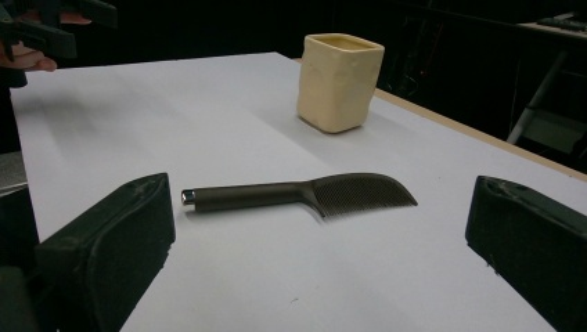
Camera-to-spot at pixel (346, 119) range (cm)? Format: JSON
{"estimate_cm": 38.9}

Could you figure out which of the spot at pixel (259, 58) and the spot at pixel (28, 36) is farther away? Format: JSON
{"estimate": "spot at pixel (259, 58)"}

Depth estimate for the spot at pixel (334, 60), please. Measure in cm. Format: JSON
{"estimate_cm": 34.2}

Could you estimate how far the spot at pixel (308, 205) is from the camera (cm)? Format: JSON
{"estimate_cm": 27.4}

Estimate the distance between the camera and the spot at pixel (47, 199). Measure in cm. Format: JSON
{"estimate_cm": 24.9}

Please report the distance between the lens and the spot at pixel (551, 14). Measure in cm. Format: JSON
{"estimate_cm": 137.4}

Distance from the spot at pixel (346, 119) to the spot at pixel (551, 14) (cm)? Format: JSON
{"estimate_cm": 161.8}

